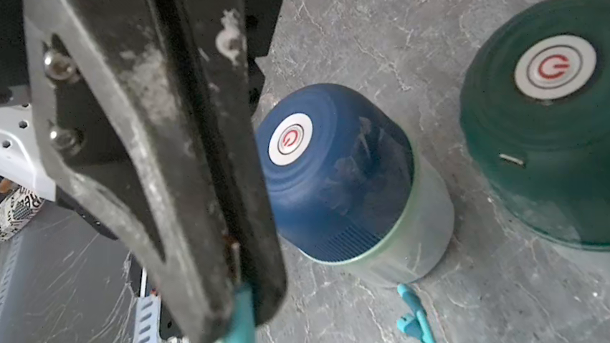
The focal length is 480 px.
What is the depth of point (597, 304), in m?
0.228
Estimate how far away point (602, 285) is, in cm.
23.0
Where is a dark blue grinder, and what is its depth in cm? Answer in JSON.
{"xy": [335, 170], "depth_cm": 23.5}
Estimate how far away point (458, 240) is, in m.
0.290
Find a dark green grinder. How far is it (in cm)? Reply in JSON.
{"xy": [603, 117], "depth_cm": 16.0}
